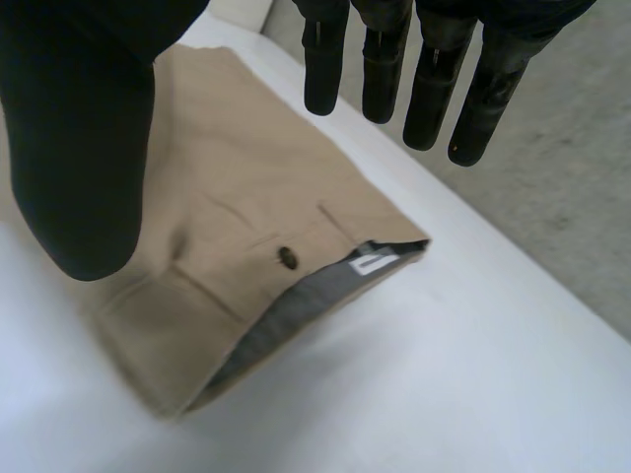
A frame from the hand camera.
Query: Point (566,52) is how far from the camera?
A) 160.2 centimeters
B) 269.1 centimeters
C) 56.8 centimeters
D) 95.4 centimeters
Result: C)
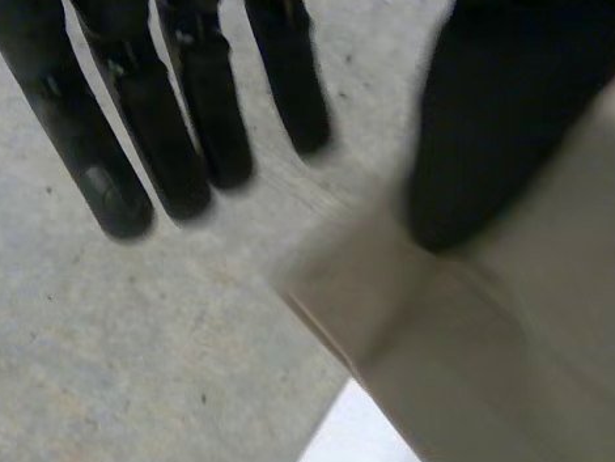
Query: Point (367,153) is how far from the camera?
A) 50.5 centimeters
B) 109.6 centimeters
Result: A)
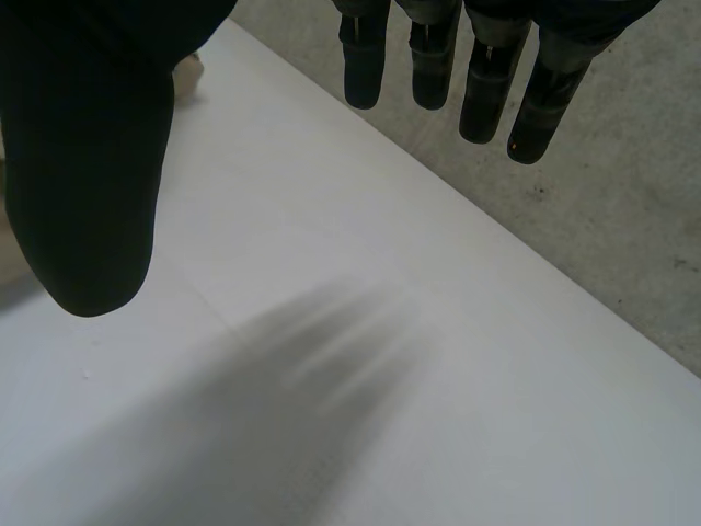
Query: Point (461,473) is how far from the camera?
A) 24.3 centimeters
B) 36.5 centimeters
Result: B)
